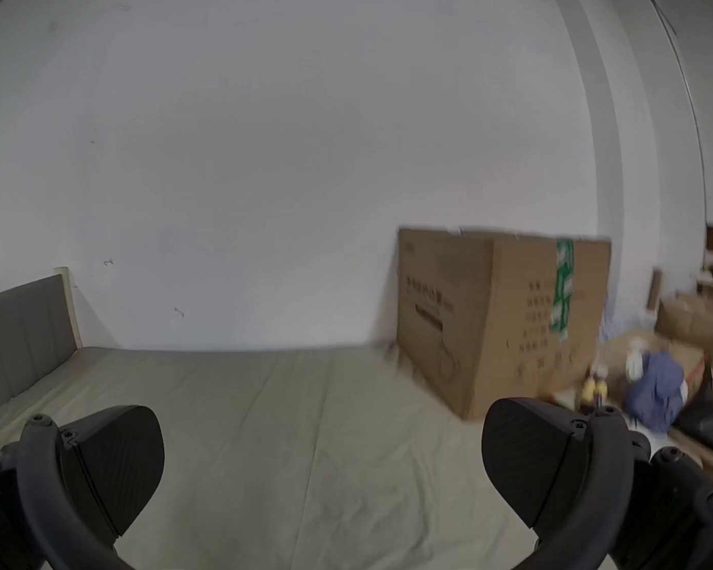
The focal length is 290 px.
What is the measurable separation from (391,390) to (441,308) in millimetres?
294

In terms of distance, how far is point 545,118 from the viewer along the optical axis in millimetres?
1195

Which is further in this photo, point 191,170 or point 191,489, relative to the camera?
point 191,170

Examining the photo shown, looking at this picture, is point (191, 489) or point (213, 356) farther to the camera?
point (213, 356)

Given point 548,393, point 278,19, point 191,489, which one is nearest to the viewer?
point 191,489

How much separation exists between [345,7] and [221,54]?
601mm

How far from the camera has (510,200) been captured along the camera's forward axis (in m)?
1.253

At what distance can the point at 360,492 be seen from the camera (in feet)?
1.609

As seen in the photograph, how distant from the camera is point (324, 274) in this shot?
114.8cm

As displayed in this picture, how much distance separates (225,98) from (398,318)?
117.1 centimetres

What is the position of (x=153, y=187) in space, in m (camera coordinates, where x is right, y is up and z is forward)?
(-0.803, 0.378, 0.917)

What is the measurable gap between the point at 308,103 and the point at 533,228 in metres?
1.236

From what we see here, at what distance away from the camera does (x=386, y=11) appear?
3.057ft

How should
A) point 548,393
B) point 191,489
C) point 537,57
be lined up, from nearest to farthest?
point 191,489 < point 548,393 < point 537,57

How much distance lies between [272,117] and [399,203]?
0.619 meters

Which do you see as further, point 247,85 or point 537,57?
point 537,57

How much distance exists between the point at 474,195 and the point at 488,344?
0.806m

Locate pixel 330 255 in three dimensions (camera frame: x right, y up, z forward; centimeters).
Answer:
(-10.3, 11.5, 113.5)

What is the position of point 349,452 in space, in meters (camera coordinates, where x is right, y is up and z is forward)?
(-0.008, -0.389, 0.606)

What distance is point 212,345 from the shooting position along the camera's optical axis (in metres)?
1.108

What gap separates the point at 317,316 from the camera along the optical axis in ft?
3.870

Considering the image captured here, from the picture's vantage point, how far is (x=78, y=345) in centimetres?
91.4

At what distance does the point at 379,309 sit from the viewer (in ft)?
4.048
